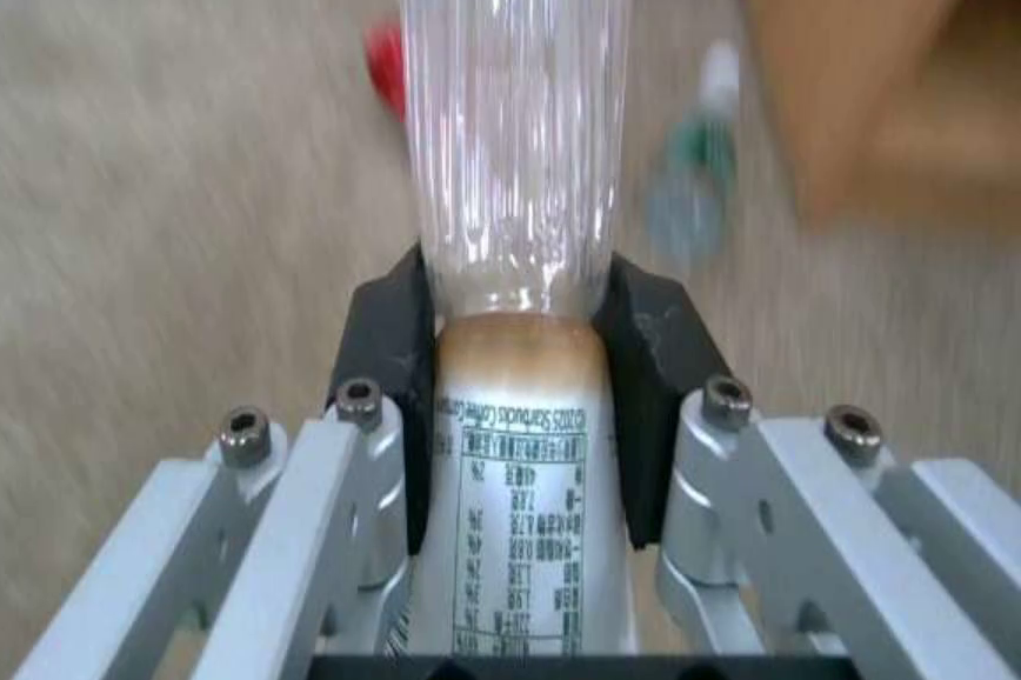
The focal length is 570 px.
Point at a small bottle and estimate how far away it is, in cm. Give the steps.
Position in the image: (693, 180)
Endpoints: (664, 148), (735, 162)
Span in pixels = √((735 − 664)² + (162 − 148)²) = 72 px
Actual span ≈ 5.8 cm
Distance = focal length × actual span / span in pixels = 570 × 5.8 / 72 = 45.9 cm
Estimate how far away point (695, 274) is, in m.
0.457
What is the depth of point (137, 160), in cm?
48.9
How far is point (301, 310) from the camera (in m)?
0.424
